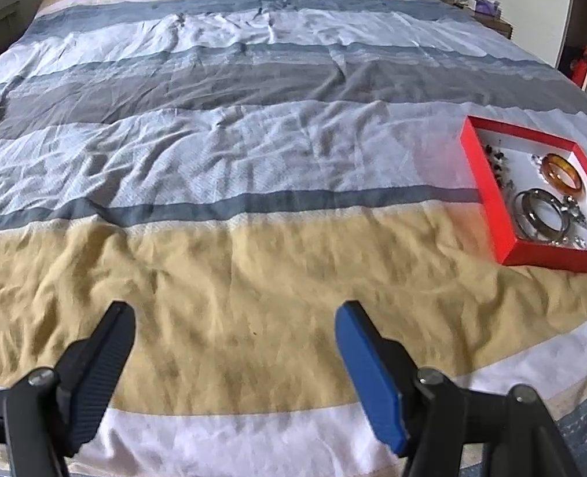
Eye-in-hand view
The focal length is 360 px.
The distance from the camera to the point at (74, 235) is 27.5 cm.
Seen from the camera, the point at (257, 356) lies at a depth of 22.8 cm.
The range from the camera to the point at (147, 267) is 27.2 cm.
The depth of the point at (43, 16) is 89.8 cm.
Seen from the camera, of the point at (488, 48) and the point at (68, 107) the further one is the point at (488, 48).
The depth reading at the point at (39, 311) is 23.0 cm.
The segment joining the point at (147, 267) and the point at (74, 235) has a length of 8.0 cm.
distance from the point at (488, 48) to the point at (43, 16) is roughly 150.3 cm
